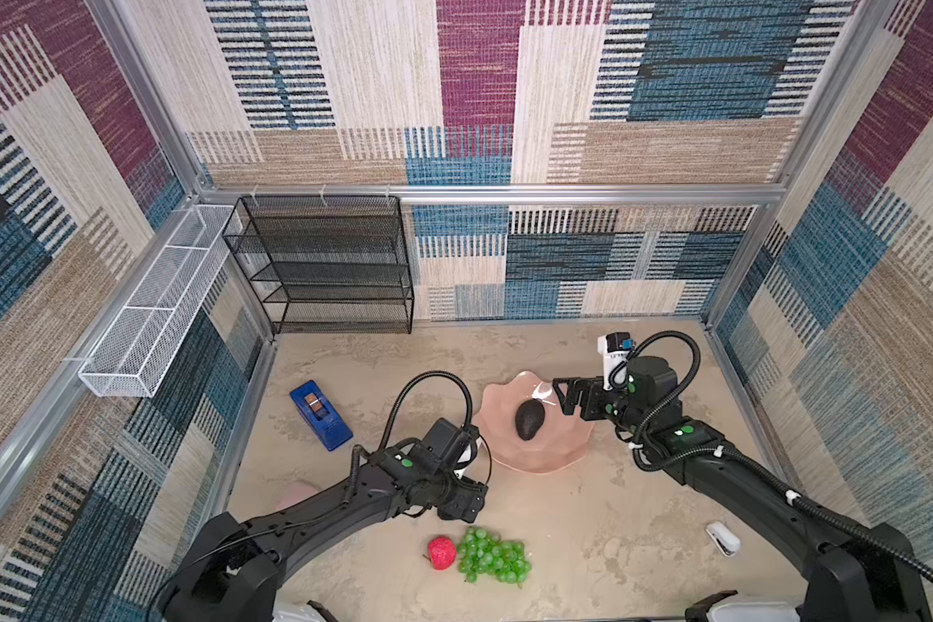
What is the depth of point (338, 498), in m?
0.526
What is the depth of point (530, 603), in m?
0.807
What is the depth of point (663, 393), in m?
0.634
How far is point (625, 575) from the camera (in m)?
0.833
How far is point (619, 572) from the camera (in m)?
0.837
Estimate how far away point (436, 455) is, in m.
0.657
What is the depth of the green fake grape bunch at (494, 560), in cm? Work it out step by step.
Edges: (457, 551), (530, 569)
Real size ~ 13.1 cm
Size in the image = sqrt((530 - 457)**2 + (569 - 551)**2) = 75 px
Focal length ~ 460 px
Distance from the camera = focal length * real size / size in the image = 460 * 13.1 / 75 = 80.3 cm
